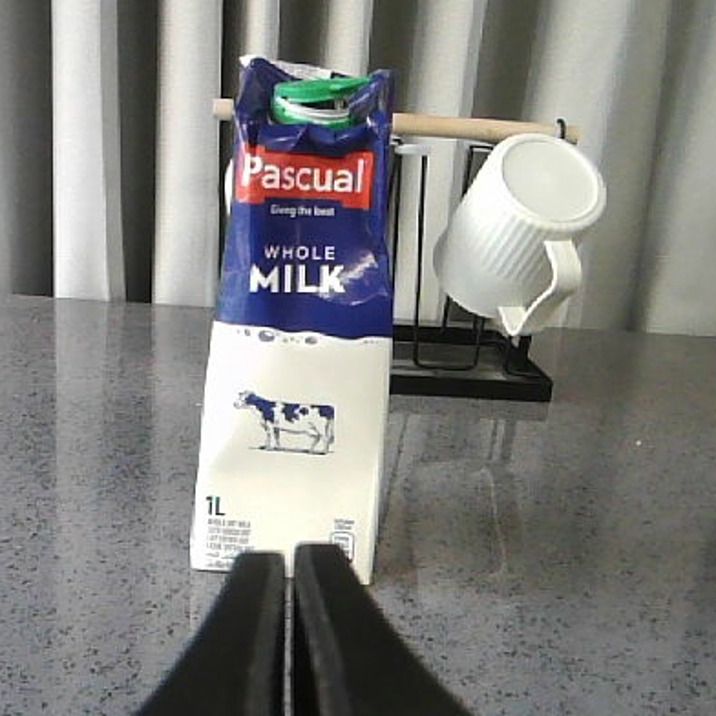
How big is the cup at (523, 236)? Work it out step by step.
Actual size ≈ 11.5 cm
Opposite edges: (479, 312), (575, 149)
Size in pixels = √((575 − 479)² + (312 − 149)²) = 189 px
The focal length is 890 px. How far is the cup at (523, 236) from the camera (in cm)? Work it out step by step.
Distance from the camera = focal length × actual size ÷ size in pixels = 890 × 11.5 ÷ 189 = 54.2 cm
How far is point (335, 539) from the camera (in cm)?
35.2
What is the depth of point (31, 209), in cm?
75.7
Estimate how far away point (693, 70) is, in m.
0.740
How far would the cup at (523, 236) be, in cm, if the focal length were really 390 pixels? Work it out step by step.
Distance from the camera = focal length × actual size ÷ size in pixels = 390 × 11.5 ÷ 189 = 23.7 cm
